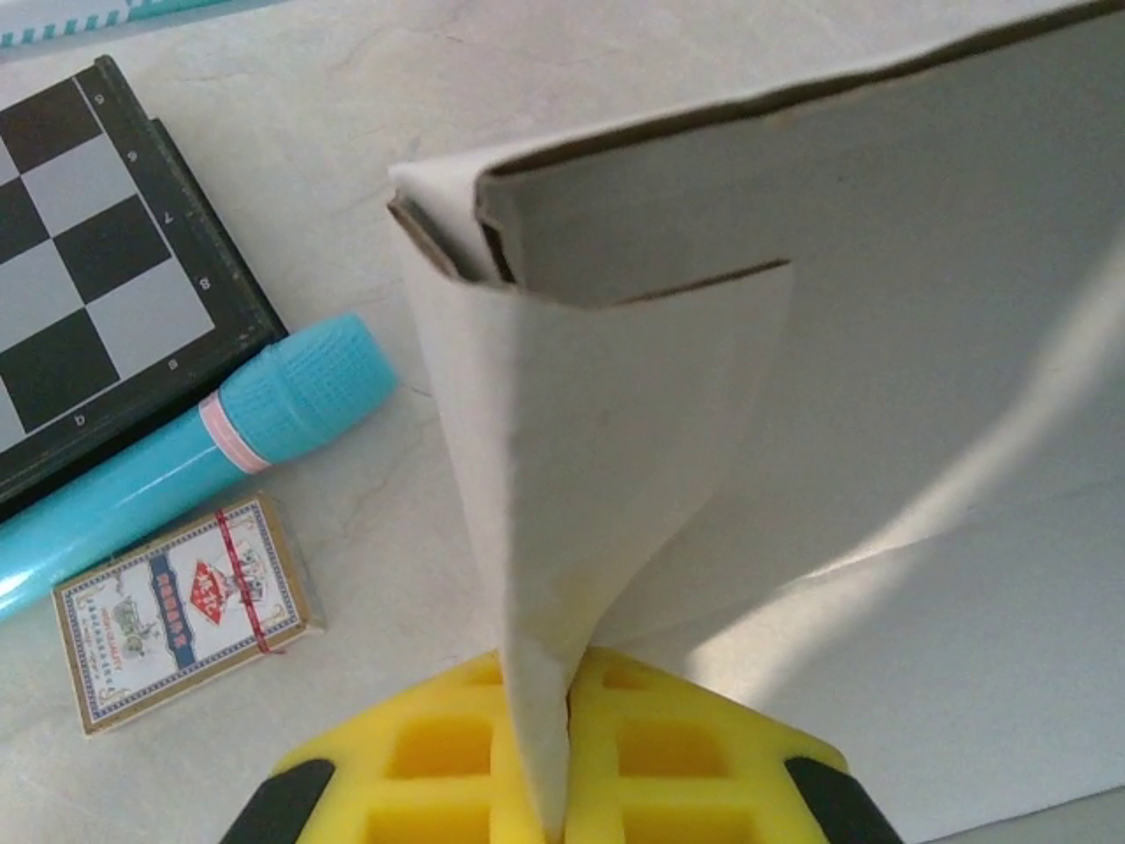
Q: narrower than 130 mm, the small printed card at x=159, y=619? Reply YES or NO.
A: YES
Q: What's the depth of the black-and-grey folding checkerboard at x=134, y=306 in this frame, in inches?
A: 11 in
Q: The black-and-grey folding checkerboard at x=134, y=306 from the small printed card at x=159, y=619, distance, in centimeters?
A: 12 cm
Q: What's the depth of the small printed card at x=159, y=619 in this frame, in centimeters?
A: 26 cm
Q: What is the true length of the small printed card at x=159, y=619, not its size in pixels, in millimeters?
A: 89 mm
